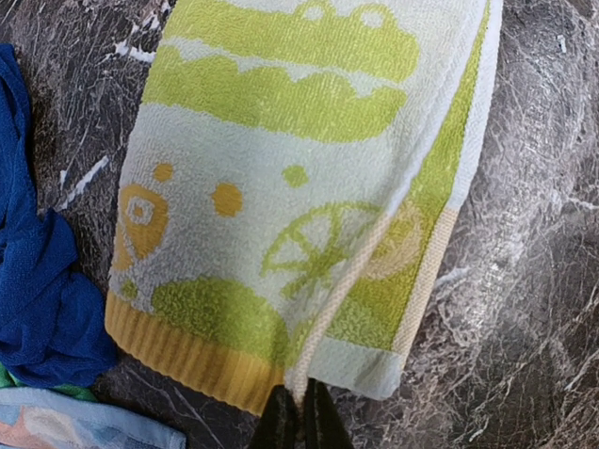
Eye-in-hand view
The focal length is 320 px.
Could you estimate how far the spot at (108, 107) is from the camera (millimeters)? 135
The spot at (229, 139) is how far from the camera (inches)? 4.4
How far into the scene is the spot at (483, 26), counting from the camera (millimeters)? 90
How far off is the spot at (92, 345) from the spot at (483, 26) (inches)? 8.9
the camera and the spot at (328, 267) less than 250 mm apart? Yes.
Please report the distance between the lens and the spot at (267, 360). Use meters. 0.108
